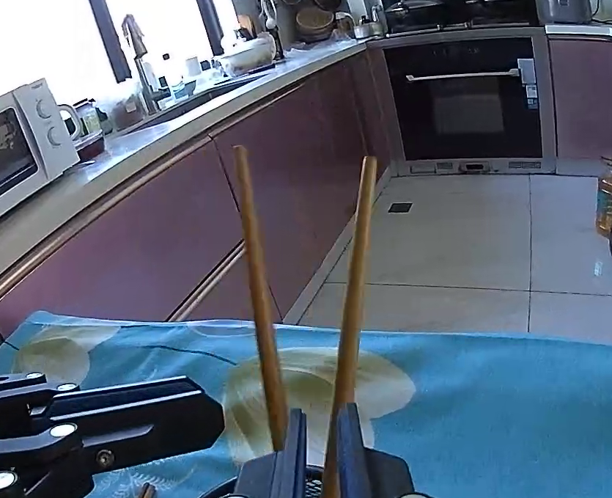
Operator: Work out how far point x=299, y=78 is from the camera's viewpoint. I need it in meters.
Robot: Somewhere near 1.55 metres.
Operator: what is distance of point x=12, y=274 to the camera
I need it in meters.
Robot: I'd say 0.65 metres.
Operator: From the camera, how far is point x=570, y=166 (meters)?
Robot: The depth is 2.03 metres.
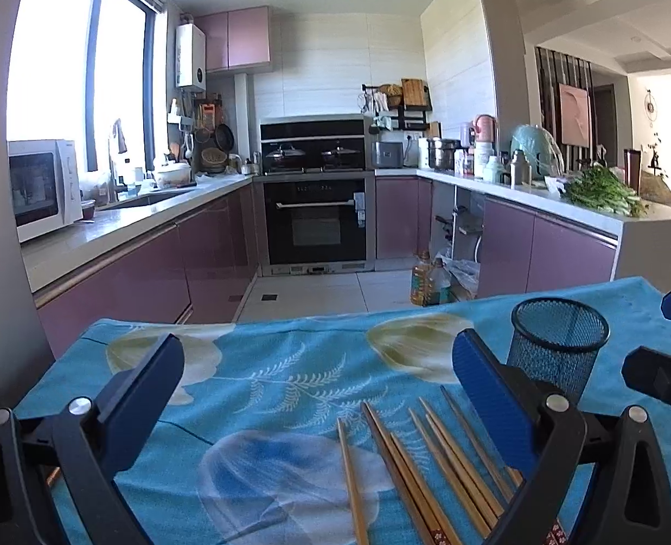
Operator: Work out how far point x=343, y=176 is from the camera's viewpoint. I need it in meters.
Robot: Somewhere near 2.36 metres.
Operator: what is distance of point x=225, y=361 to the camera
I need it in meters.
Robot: I'd say 0.34 metres.
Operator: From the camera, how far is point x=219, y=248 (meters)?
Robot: The depth is 1.62 metres.
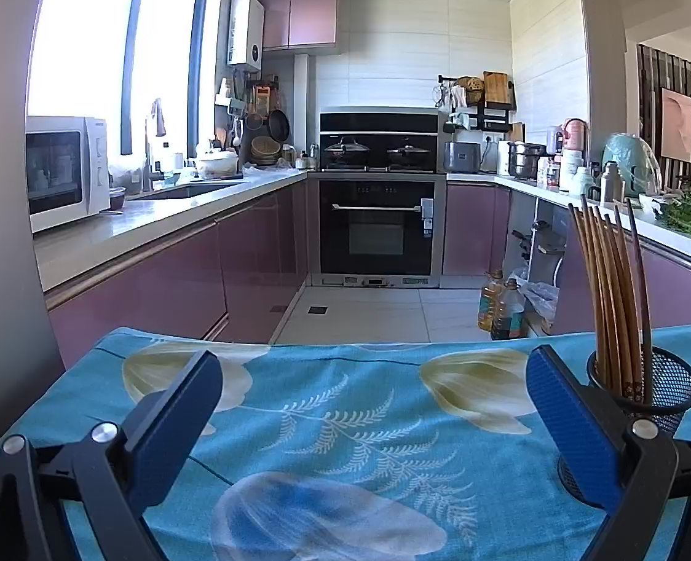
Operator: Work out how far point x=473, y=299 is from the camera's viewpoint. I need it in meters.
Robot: Somewhere near 2.37 metres.
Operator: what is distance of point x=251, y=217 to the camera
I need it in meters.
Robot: I'd say 1.45 metres.
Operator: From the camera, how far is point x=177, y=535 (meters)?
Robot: The depth is 0.19 metres.
